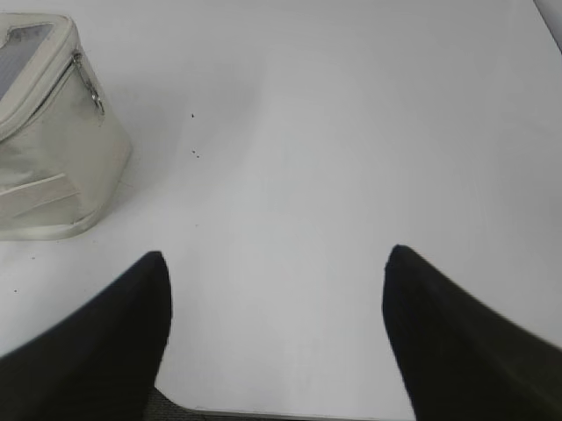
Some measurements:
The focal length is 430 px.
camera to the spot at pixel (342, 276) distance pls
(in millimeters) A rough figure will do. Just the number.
370

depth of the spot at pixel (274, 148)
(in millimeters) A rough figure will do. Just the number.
475

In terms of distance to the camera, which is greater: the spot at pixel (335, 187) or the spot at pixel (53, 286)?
spot at pixel (335, 187)

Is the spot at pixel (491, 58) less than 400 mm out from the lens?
no

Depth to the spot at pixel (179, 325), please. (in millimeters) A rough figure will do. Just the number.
348

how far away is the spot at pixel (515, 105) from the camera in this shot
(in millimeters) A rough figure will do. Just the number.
506

